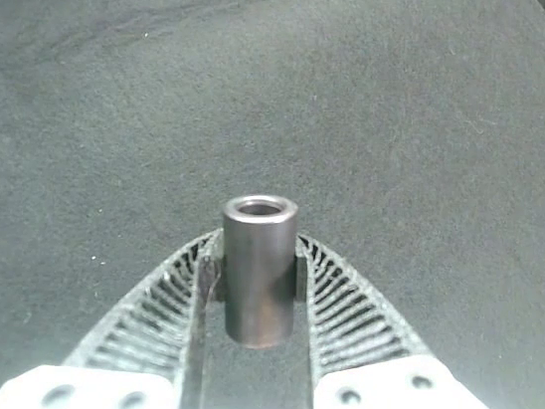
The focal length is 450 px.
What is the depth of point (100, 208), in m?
0.185
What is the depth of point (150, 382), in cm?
7.5
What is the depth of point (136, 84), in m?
0.216
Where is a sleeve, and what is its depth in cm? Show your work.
Position in the image: (259, 269)
Opposite edges: (257, 349), (263, 195)
Span in pixels = sqrt((263 - 257)^2 + (349 - 195)^2) = 154 px
Physical span: about 4.1 cm
Depth = focal length * physical span / span in pixels = 450 * 4.1 / 154 = 12.0 cm
